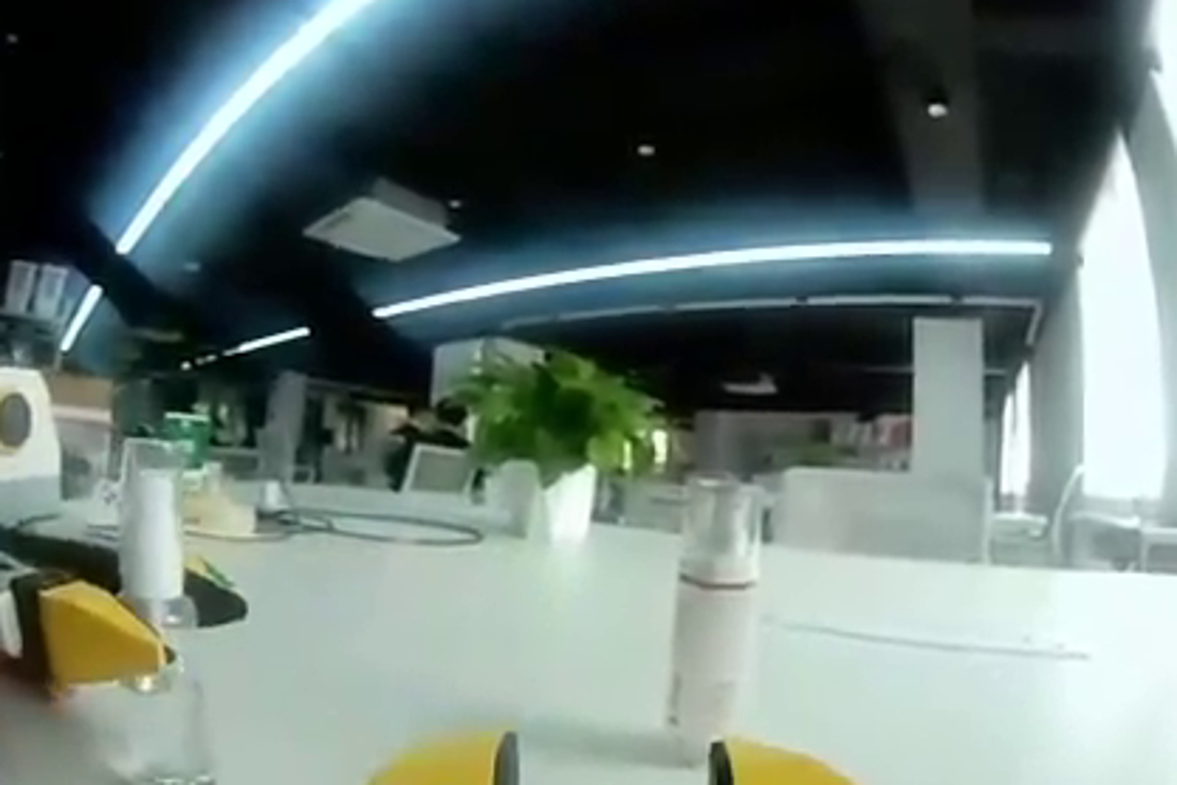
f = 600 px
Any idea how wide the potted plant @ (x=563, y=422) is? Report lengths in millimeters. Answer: roughly 269mm
